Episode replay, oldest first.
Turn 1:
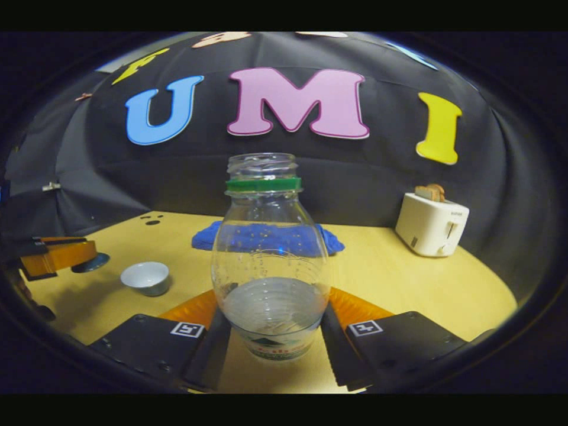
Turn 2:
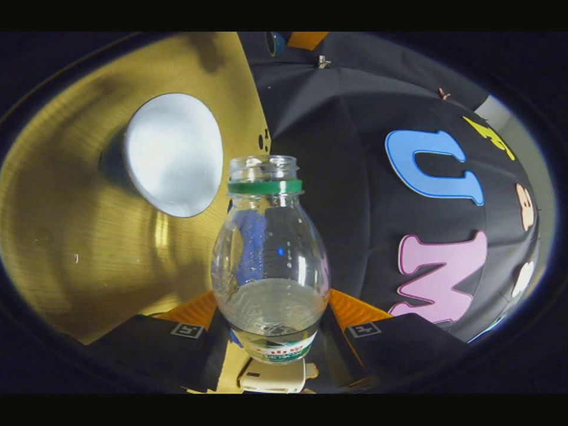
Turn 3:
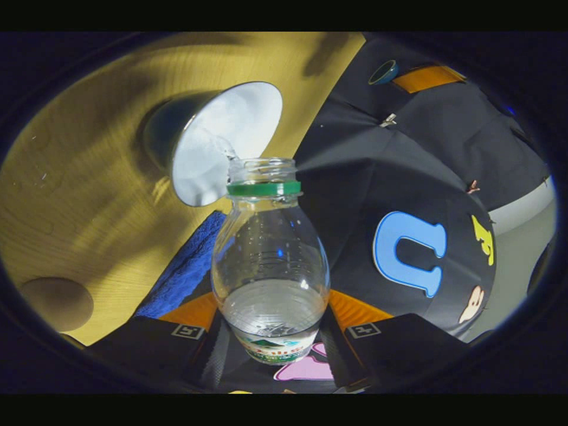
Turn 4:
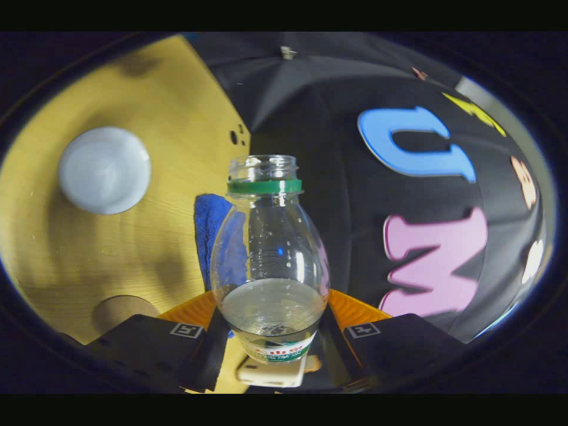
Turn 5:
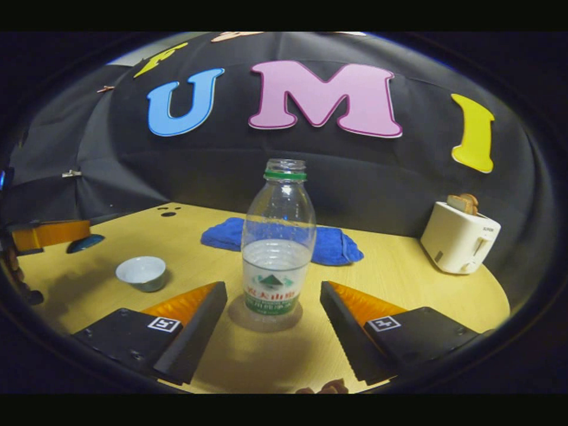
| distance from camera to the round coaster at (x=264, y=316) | 190 mm. |
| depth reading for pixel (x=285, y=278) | 157 mm. |
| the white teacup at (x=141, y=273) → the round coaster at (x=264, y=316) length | 230 mm. |
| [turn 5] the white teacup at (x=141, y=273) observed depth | 241 mm. |
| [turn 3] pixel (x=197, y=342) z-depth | 59 mm. |
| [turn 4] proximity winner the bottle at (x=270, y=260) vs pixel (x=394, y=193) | The bottle at (x=270, y=260). |
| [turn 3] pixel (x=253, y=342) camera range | 89 mm. |
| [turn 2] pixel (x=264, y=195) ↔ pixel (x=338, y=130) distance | 525 mm. |
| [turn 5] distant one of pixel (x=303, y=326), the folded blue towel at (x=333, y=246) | The folded blue towel at (x=333, y=246). |
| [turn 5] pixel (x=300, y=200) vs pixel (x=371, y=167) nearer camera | Pixel (x=300, y=200). |
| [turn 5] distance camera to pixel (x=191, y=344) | 64 mm. |
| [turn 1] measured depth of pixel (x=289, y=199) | 87 mm. |
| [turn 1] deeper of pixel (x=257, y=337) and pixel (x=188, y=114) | Pixel (x=188, y=114). |
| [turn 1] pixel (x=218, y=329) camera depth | 80 mm. |
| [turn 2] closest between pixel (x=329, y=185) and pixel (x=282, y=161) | Pixel (x=282, y=161). |
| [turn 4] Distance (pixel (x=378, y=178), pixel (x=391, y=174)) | 37 mm. |
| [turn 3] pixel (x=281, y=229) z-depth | 86 mm. |
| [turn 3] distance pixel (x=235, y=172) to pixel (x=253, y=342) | 111 mm. |
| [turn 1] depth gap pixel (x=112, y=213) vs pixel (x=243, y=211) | 424 mm. |
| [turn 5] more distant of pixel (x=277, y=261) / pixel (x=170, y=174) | Pixel (x=170, y=174). |
